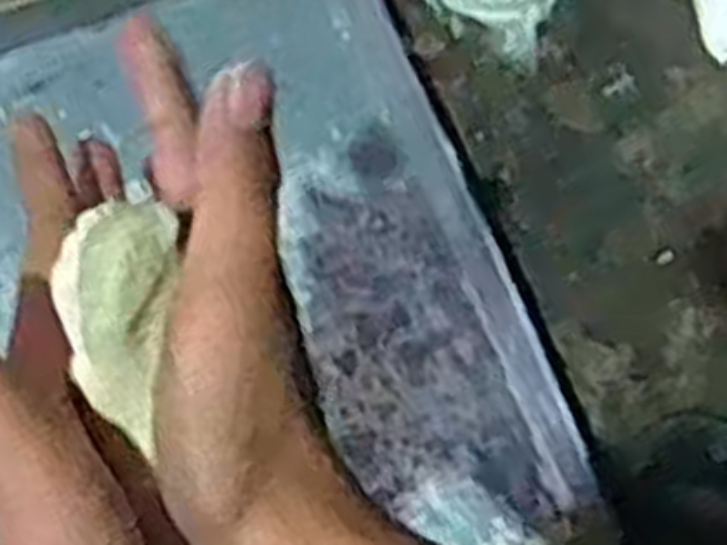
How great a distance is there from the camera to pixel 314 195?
82.2 centimetres

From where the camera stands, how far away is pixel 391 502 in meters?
0.767

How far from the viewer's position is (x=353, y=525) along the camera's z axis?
1.196ft

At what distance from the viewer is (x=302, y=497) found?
1.178ft

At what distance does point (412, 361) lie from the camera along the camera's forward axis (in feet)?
2.612

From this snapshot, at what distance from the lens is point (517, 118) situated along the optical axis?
85.5 centimetres

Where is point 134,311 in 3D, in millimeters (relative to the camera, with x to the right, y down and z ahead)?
(-59, 10, 350)

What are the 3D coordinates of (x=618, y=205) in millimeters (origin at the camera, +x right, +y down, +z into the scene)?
(150, -39, 853)

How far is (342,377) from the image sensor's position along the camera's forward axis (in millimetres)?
787

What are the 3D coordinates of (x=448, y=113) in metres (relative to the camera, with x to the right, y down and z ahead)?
(0.049, -0.094, 0.851)

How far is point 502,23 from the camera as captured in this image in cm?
85.8

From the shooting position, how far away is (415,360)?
31.35 inches
